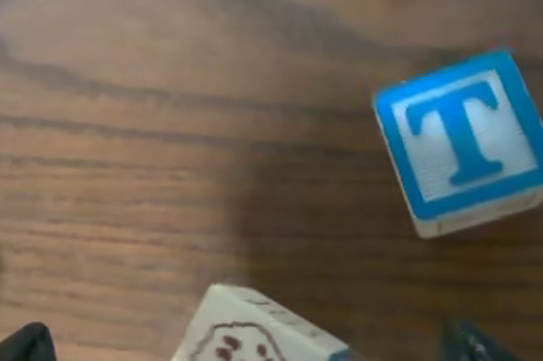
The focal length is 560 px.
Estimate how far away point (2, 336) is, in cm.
17.5
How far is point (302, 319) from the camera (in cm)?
14.2
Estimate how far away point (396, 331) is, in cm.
13.8
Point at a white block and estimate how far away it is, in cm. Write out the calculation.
Position in the image: (475, 159)
Endpoints: (396, 170), (540, 119)
Size in the image = √((540 - 396)² + (170 - 119)²) = 153 px
Physical size ≈ 2.9 cm
Distance from the camera = focal length · physical size / size in the image = 560 · 2.9 / 153 = 10.6 cm
